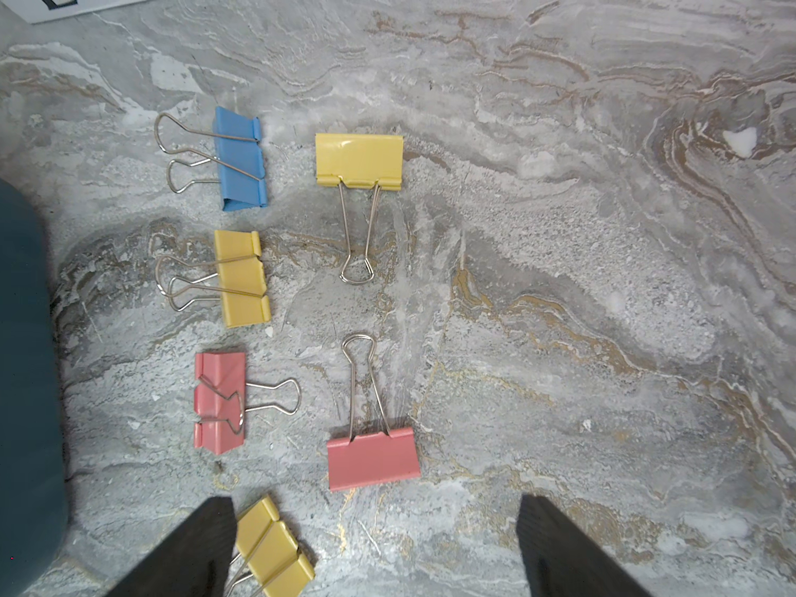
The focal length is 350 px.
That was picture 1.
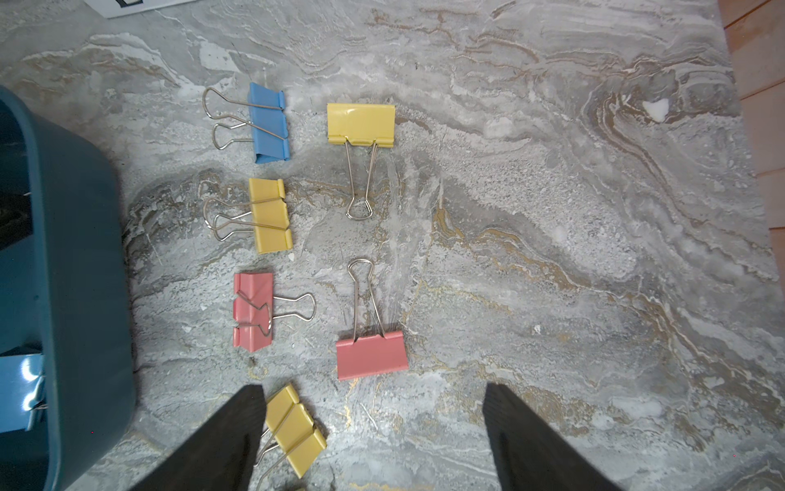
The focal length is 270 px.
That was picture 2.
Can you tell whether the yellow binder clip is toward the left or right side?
left

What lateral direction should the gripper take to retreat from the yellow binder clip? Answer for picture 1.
right

